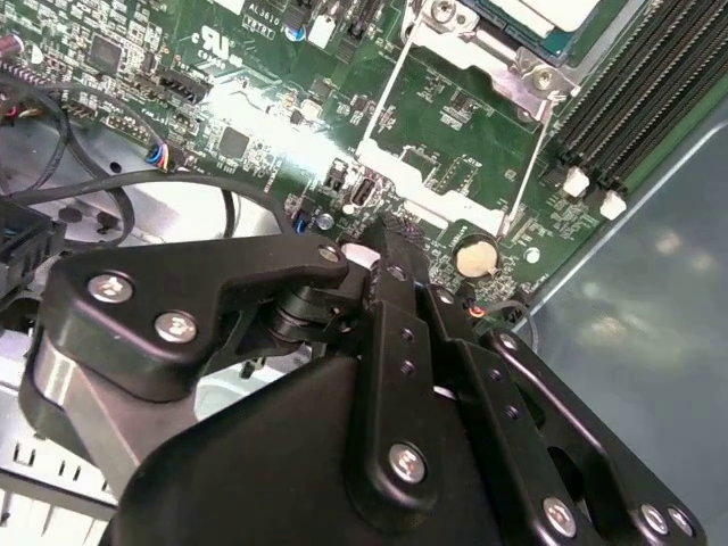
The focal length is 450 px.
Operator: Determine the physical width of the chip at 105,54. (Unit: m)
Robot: Looks like 0.012 metres.
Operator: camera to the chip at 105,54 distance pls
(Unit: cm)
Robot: Maybe 17.7 centimetres.
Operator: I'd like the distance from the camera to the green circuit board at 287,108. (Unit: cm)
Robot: Somewhere near 18.6 centimetres.
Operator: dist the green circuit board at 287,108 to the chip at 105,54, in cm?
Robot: They're about 7.4 centimetres apart.
